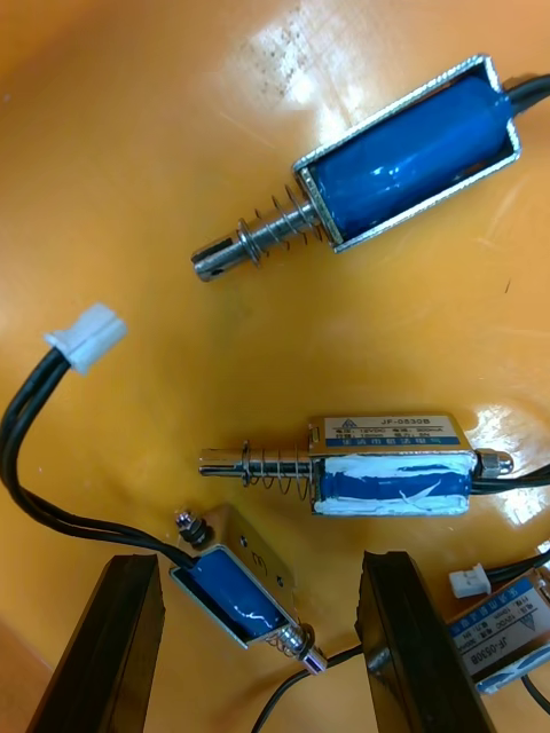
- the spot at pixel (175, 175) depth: 7.9 cm.
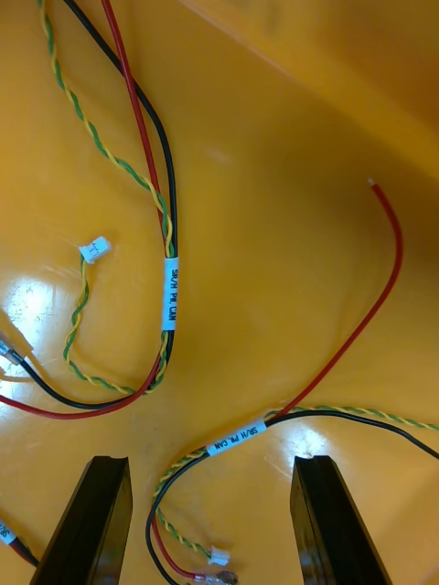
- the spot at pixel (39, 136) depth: 10.4 cm.
